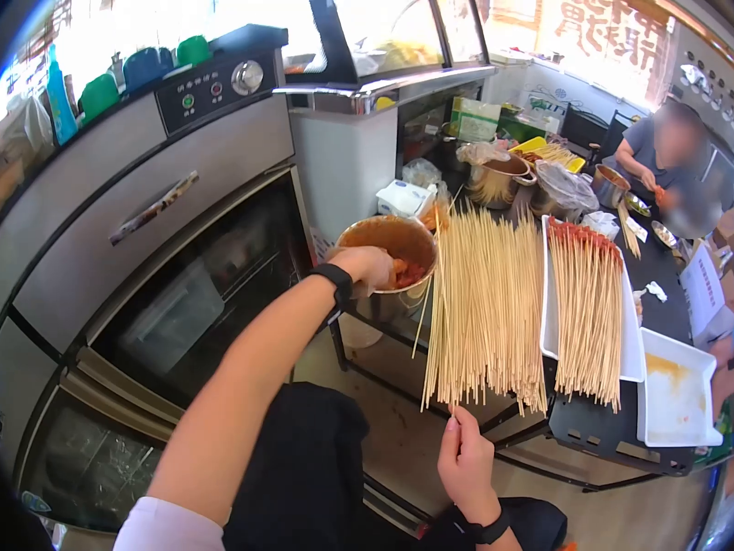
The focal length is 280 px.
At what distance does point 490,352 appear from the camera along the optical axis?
410mm

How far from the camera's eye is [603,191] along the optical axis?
0.69 m

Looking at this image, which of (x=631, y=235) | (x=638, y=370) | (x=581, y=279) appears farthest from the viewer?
(x=631, y=235)

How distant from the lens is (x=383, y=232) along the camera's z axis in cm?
48.2

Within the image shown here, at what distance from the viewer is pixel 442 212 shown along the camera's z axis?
24.55 inches

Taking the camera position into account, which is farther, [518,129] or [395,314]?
[518,129]

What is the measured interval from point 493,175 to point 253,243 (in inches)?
25.24

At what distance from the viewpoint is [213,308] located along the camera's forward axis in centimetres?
55.3

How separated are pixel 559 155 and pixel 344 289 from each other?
1069 mm

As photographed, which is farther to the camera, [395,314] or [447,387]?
[395,314]

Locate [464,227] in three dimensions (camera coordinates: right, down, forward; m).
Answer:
(0.219, -0.109, 0.604)

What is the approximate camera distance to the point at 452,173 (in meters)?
0.86

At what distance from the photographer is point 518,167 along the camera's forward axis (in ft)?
2.36

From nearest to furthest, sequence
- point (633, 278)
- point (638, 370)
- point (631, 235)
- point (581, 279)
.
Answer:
1. point (638, 370)
2. point (581, 279)
3. point (633, 278)
4. point (631, 235)

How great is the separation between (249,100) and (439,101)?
653mm

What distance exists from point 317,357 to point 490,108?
0.97m

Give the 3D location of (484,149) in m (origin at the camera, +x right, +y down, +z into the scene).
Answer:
(0.274, -0.301, 0.580)

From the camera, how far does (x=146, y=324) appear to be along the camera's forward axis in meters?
0.39

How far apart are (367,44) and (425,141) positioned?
0.39 metres

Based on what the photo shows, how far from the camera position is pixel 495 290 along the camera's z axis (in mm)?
488

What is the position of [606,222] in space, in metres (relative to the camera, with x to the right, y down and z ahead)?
(0.653, -0.148, 0.555)

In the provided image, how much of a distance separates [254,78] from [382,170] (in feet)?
1.20
